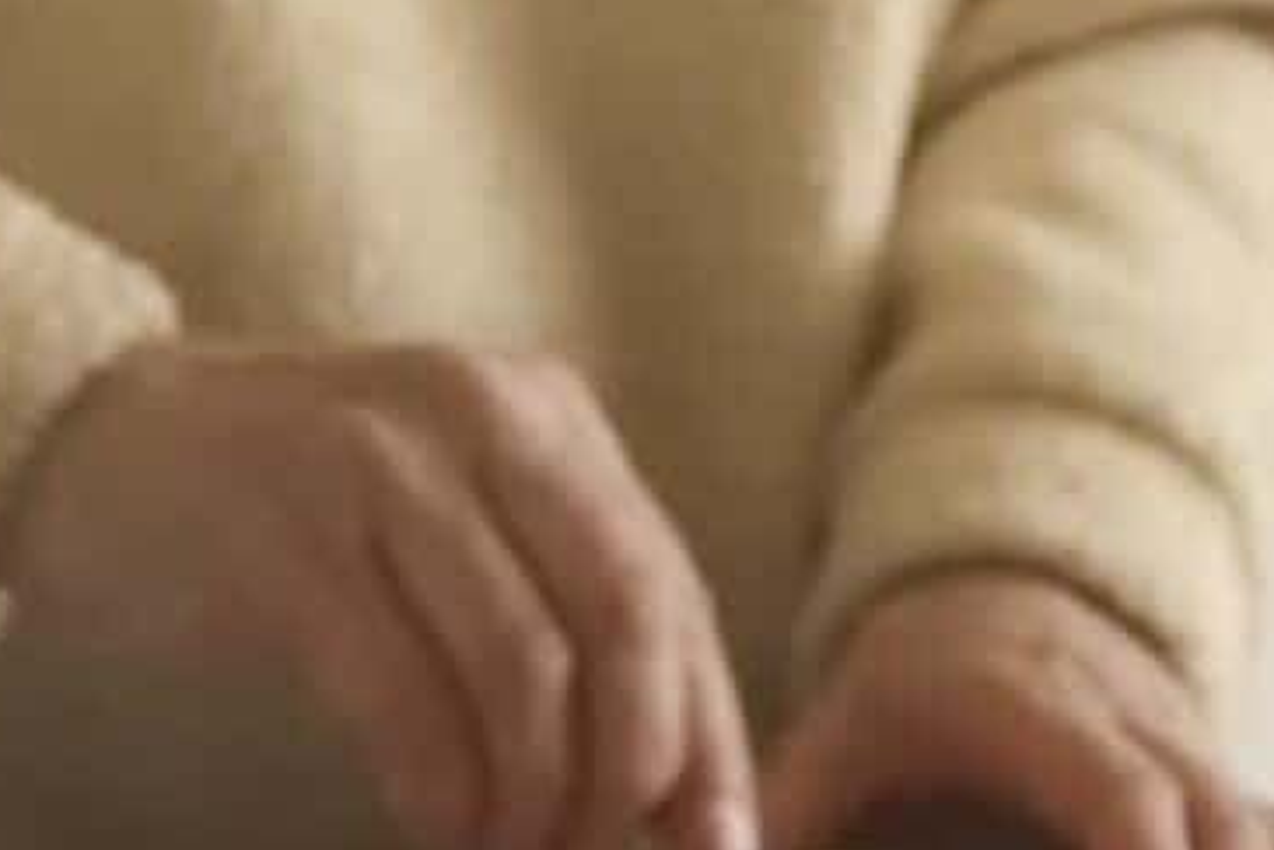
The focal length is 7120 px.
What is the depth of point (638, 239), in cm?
157.1
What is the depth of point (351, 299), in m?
1.530
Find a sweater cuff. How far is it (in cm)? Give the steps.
Location: (1041, 529)
Edge pixels: (838, 508), (1247, 557)
Size in pixels = sqrt((1247 - 838)^2 + (557 - 508)^2) = 412 px
True size: about 8.8 cm
Depth = focal length * true size / size in pixels = 7120 * 8.8 / 412 = 152.1 cm
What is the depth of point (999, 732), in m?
1.483
